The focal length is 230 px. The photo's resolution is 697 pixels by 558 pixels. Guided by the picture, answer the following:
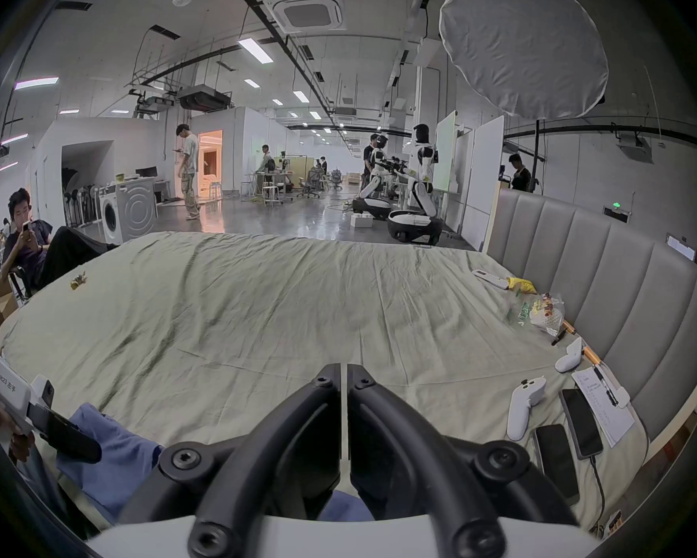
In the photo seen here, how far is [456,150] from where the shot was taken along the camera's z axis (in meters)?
3.383

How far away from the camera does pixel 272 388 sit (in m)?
0.311

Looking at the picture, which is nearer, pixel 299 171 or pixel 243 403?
pixel 243 403

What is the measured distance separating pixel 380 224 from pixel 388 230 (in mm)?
704

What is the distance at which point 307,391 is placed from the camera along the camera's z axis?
0.082 meters

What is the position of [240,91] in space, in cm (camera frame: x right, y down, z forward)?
(-350.8, -606.3, 505.4)

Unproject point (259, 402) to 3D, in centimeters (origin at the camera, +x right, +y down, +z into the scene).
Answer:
(-13.0, 18.4, 28.5)

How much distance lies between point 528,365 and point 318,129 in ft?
25.710

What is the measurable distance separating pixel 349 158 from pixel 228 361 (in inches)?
288.44

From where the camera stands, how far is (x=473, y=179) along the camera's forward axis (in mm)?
2746

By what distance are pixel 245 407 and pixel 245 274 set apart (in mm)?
450

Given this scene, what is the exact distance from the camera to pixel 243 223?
3.510 m

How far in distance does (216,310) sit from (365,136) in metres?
7.500

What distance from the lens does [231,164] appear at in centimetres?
593.0

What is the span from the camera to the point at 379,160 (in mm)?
3502

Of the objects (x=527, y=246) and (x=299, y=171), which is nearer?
(x=527, y=246)

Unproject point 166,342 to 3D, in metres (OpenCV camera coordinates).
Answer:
(-0.362, 0.130, 0.341)

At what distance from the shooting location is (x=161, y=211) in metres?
4.521

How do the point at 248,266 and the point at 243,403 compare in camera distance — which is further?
the point at 248,266

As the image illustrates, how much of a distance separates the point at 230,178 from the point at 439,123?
6179 millimetres

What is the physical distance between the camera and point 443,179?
10.834ft

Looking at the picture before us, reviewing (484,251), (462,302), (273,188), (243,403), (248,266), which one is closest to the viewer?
(243,403)

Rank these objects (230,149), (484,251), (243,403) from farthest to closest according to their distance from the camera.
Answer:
(230,149), (484,251), (243,403)
